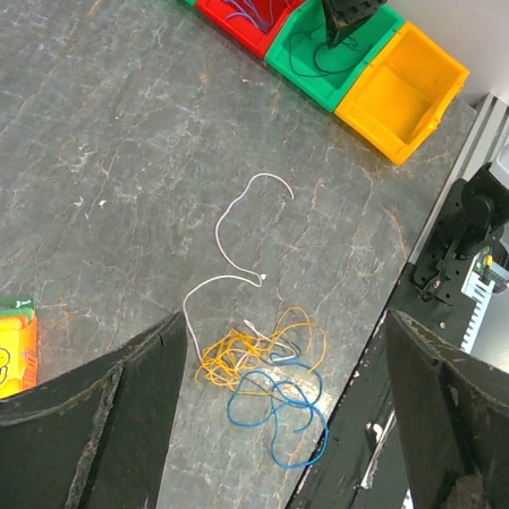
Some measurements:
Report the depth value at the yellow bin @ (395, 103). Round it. approx. 0.69 m
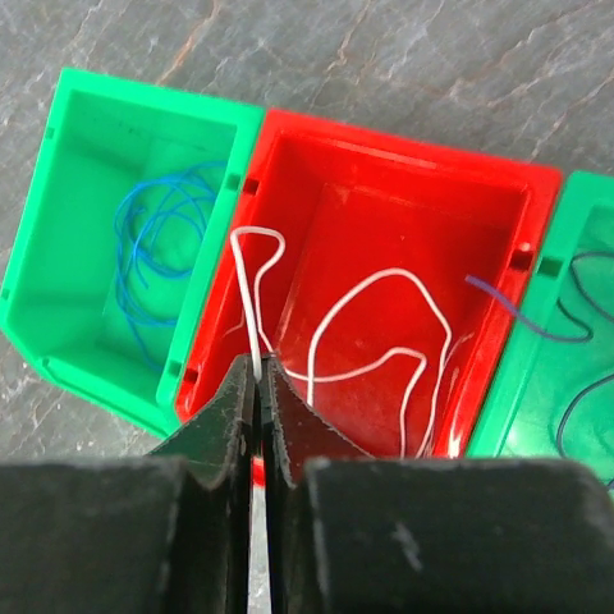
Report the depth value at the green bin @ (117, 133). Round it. approx. 0.29 m
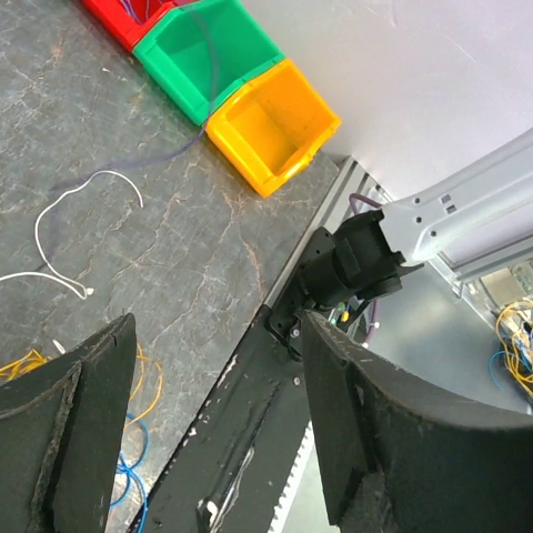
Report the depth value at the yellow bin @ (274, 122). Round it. approx. 0.66 m
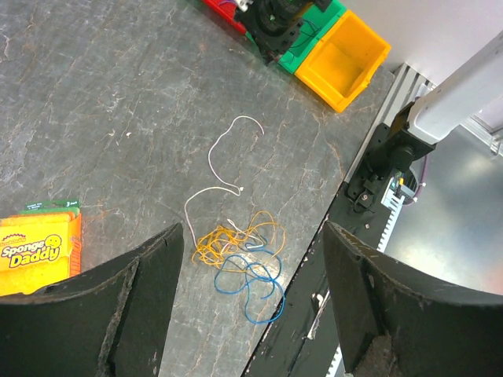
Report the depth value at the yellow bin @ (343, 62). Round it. approx. 0.68 m
